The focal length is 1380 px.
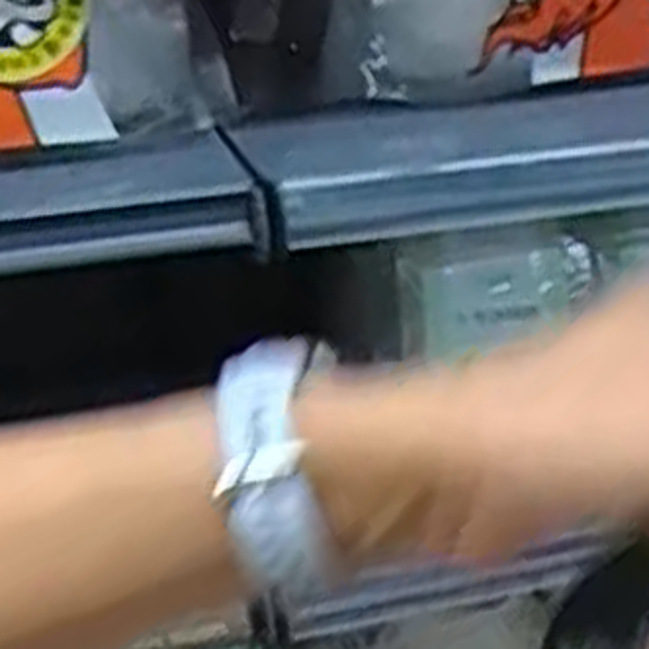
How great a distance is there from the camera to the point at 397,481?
1.027ft

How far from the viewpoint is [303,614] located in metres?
0.926

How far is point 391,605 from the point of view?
36.54 inches

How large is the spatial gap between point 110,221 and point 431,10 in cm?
24.3

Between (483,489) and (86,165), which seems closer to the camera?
(483,489)

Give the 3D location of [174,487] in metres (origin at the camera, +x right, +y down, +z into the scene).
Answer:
(-0.035, 0.038, 0.319)

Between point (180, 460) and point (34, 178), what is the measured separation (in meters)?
0.493

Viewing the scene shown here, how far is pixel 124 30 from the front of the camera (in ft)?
2.601

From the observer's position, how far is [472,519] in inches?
12.55

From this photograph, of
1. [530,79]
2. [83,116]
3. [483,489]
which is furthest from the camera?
[530,79]

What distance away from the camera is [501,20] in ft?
2.838

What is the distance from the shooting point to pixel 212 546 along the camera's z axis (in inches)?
12.54

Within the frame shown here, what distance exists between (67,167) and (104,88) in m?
0.051

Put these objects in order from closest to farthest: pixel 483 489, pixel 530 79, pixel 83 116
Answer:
1. pixel 483 489
2. pixel 83 116
3. pixel 530 79

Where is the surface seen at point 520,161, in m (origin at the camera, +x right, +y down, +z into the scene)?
(0.120, -0.100, 0.849)

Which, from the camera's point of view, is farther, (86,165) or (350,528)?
(86,165)

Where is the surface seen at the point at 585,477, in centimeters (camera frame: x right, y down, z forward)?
(5.8, 3.4, 31.0)

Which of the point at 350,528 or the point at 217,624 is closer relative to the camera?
the point at 350,528

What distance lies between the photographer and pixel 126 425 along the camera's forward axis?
0.326 m

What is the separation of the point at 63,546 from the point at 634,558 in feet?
0.572

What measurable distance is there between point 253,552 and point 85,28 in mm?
519

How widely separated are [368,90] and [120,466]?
580 mm

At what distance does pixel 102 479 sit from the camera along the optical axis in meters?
0.318
